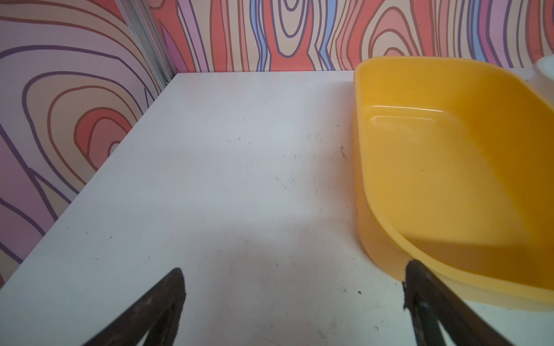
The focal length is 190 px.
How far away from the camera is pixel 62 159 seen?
10.25 inches

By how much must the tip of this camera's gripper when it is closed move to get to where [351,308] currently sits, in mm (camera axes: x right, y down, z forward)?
(55, 45, 50)

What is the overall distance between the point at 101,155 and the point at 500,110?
53.0 cm

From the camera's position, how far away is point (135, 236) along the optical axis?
0.620 feet

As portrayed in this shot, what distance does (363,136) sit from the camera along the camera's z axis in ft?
0.510

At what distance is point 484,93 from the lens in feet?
0.730

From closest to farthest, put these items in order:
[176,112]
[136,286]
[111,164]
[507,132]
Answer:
[136,286] < [507,132] < [111,164] < [176,112]

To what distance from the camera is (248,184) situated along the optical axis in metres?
0.217

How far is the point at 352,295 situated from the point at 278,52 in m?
0.400

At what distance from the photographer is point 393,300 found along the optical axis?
0.076 metres

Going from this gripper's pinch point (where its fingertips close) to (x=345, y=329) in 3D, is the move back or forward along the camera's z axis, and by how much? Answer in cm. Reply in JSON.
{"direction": "forward", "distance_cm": 4.3}

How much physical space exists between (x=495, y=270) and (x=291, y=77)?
346mm

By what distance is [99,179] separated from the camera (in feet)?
0.777

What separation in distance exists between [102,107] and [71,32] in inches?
3.73

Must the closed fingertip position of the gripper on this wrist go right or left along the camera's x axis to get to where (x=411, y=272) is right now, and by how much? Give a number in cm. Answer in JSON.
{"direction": "right", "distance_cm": 5.4}

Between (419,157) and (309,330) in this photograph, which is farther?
(419,157)

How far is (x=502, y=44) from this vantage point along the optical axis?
351mm

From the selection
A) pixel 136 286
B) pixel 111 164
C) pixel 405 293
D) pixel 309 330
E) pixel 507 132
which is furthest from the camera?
pixel 111 164

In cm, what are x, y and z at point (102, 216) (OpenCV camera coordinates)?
(-18.6, 4.7, 20.5)

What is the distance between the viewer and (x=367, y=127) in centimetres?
25.6

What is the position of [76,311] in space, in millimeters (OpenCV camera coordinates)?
(-160, 105, 153)

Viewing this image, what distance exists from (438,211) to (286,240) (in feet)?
0.473

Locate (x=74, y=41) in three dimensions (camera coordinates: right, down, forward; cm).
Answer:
(-28.3, -16.6, 26.9)

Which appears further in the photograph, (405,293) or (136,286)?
(136,286)

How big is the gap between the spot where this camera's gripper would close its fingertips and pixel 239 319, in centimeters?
7.8

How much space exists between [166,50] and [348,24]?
0.366m

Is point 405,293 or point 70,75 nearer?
point 405,293
